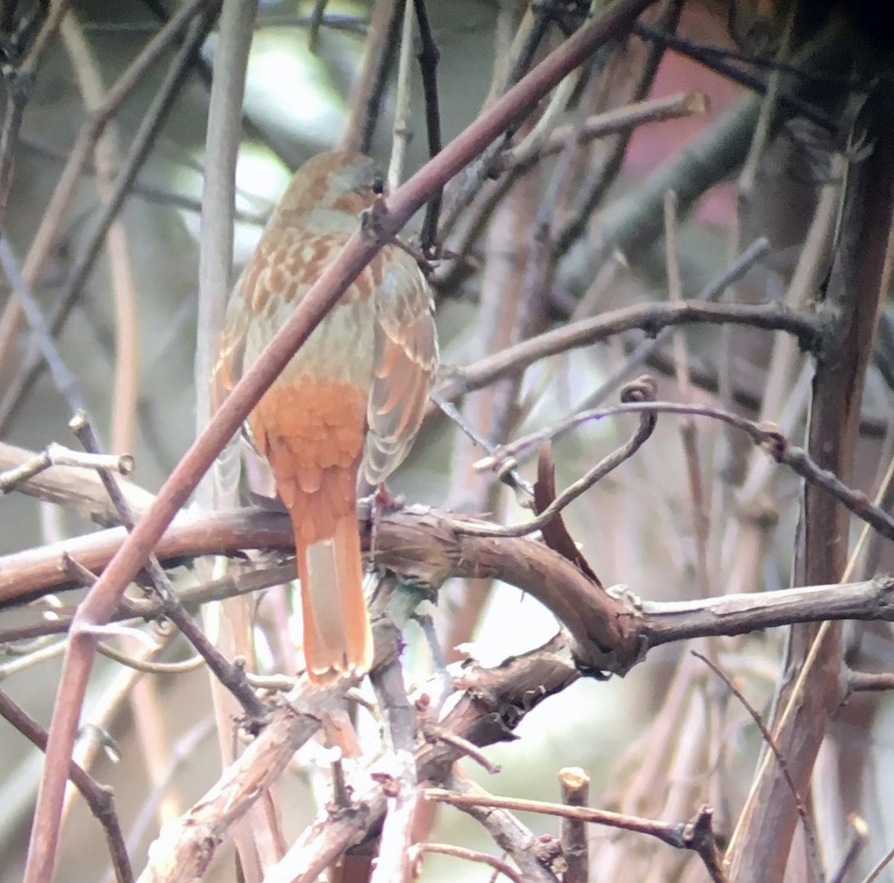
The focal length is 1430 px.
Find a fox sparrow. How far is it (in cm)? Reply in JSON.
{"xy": [330, 391], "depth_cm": 47.3}
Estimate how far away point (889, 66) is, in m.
0.533
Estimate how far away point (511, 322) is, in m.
0.670
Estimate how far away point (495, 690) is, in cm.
45.0
